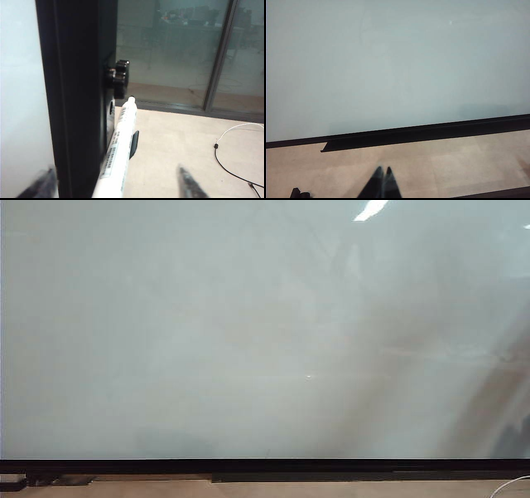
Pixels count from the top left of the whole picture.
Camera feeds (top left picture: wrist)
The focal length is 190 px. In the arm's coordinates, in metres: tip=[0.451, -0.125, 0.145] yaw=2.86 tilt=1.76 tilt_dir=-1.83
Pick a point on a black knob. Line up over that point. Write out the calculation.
Black knob: pixel (117, 78)
Spot straight below the gripper: (116, 175)
Gap right in the image ≈ -0.005 m
Gap up in the image ≈ 0.016 m
Image right, in the arm's axes = (cos(yaw), sin(yaw)) = (cos(2.86), sin(2.86)) = (-0.961, 0.278)
Image up, in the arm's axes = (-sin(yaw), cos(yaw)) = (-0.278, -0.961)
Move = gap right * image right + gap up * image up = -0.005 * (-0.961, 0.278) + 0.016 * (-0.278, -0.961) = (0.000, -0.017) m
New position = tip + move = (0.451, -0.125) + (0.000, -0.017) = (0.451, -0.142) m
Length of the move = sqrt(0.000^2 + (-0.017)^2) = 0.017 m
Lined up before moving (within 0.02 m)? 0.017 < 0.02, so yes
